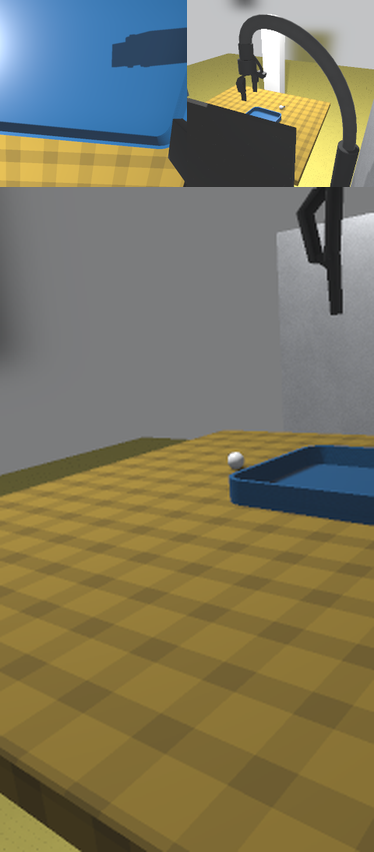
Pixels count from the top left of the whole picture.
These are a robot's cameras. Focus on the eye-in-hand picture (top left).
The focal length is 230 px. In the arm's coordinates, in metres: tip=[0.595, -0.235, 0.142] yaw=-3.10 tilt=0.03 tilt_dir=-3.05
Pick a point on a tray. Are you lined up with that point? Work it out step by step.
Tray: pixel (69, 66)
Spot straight below the gripper: (63, 67)
Gap right in the picture ≈ 0.008 m
Gap up in the picture ≈ 0.001 m
Picture right, in the arm's axes = (cos(yaw), sin(yaw)) = (cos(-3.10), sin(-3.10)) = (-0.999, -0.042)
Picture up, in the arm's axes = (-sin(yaw), cos(yaw)) = (0.042, -0.999)
Move = gap right × picture right + gap up × picture up = 0.008 × (-0.999, -0.042) + 0.001 × (0.042, -0.999) = (-0.008, -0.001) m
New position = tip + move = (0.595, -0.235) + (-0.008, -0.001) = (0.587, -0.236) m
Distance to move = √((-0.008)² + (-0.001)²) = 0.008 m
Lined up (within 0.02 m)? 0.008 < 0.02, so yes
